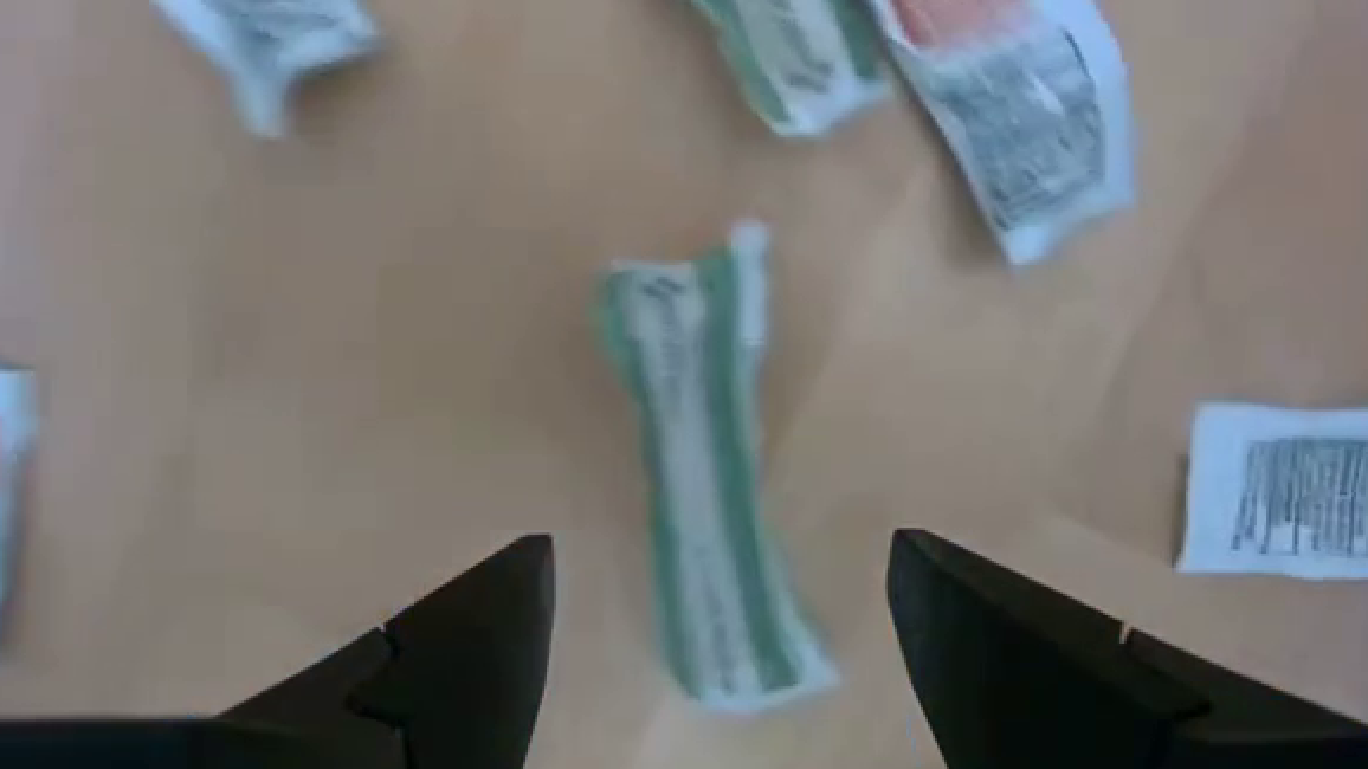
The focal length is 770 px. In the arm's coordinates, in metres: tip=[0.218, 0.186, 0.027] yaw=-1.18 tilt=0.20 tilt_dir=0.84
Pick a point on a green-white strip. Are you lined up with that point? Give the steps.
Green-white strip: pixel (699, 474)
Where the gripper would land: (717, 503)
Gap right in the image ≈ -0.003 m
Gap up in the image ≈ 0.006 m
Image right, in the arm's axes = (cos(yaw), sin(yaw)) = (cos(-1.18), sin(-1.18)) = (0.381, -0.925)
Image up, in the arm's axes = (-sin(yaw), cos(yaw)) = (0.925, 0.381)
Move = gap right · image right + gap up · image up = -0.003 · (0.381, -0.925) + 0.006 · (0.925, 0.381) = (0.004, 0.005) m
New position = tip + move = (0.218, 0.186) + (0.004, 0.005) = (0.222, 0.191) m
Length of the move = √(0.004² + 0.005²) = 0.006 m
Lined up (within 0.02 m)? 0.006 < 0.02, so yes
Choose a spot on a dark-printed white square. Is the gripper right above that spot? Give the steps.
Dark-printed white square: pixel (1293, 483)
Where the gripper would land: (717, 503)
Gap right in the image ≈ 0.100 m
Gap up in the image ≈ 0.005 m
Image right, in the arm's axes = (cos(yaw), sin(yaw)) = (cos(-1.18), sin(-1.18)) = (0.381, -0.925)
Image up, in the arm's axes = (-sin(yaw), cos(yaw)) = (0.925, 0.381)
Move = gap right · image right + gap up · image up = 0.100 · (0.381, -0.925) + 0.005 · (0.925, 0.381) = (0.043, -0.091) m
New position = tip + move = (0.218, 0.186) + (0.043, -0.091) = (0.261, 0.095) m
Length of the move = √(0.043² + (-0.091)²) = 0.101 m
Lined up (within 0.02 m)? 0.101 ≥ 0.02, so no
